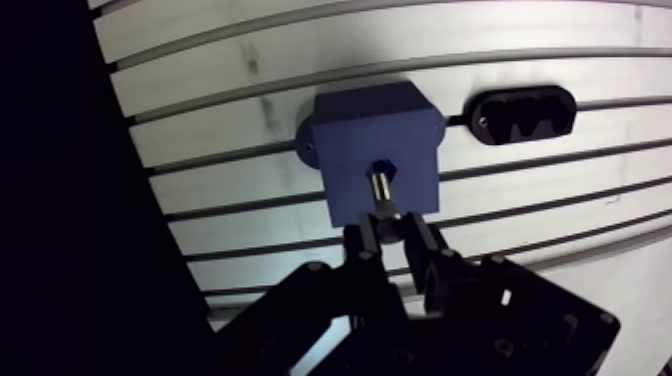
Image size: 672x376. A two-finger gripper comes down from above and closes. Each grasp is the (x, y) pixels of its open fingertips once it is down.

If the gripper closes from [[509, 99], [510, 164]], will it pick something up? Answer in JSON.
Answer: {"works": false, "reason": "slips"}

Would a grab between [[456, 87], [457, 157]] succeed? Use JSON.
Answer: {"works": false, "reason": "misses"}

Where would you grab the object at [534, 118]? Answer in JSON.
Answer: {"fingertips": [[525, 81], [525, 150]]}

